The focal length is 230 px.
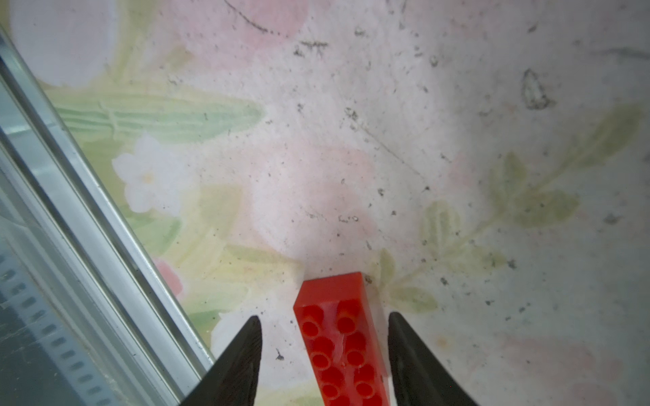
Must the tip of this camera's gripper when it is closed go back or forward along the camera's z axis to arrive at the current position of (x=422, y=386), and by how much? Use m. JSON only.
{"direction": "back", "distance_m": 0.030}

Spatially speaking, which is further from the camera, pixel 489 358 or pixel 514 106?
pixel 489 358

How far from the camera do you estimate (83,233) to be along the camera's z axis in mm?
141

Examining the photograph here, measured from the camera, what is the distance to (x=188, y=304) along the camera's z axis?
0.459ft

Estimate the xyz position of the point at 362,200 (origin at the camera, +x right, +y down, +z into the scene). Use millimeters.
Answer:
(19, 1, 105)

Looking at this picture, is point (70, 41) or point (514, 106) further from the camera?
point (70, 41)

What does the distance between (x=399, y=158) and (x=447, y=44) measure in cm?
4.2

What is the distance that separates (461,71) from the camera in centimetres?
8.7

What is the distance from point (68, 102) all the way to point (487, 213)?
21.4 cm

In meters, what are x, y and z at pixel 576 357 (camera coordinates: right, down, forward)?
(0.117, 0.068, 0.105)

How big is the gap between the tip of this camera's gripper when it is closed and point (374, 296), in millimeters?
34

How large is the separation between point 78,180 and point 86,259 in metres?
0.050

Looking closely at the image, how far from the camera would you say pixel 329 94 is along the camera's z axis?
97mm

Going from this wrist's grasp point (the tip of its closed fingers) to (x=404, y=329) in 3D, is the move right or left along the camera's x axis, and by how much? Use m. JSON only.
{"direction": "right", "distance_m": 0.029}

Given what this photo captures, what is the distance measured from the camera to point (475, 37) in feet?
0.274

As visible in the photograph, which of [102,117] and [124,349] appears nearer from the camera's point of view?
[102,117]

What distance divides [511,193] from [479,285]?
4.1cm

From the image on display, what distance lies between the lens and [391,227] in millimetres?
106

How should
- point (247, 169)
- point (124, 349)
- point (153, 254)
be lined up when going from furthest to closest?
1. point (124, 349)
2. point (153, 254)
3. point (247, 169)

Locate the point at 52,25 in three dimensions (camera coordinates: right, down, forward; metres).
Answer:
(-0.134, -0.080, 0.113)

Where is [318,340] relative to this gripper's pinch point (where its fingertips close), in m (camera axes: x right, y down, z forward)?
(-0.002, 0.009, 0.008)

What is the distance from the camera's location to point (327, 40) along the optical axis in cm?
9.3

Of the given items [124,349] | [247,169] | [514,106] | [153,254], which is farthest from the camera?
[124,349]

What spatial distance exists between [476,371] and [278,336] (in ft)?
0.347

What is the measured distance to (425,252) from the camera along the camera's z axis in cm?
10.6

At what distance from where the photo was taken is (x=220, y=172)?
0.115m

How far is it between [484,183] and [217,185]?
0.404 feet
